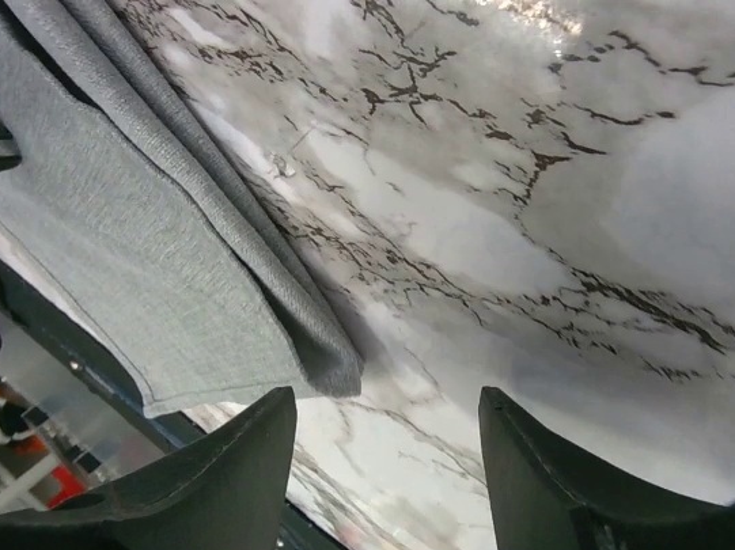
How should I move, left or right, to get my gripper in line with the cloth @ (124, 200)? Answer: Left
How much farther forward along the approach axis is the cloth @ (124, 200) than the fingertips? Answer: Approximately 3.7 in
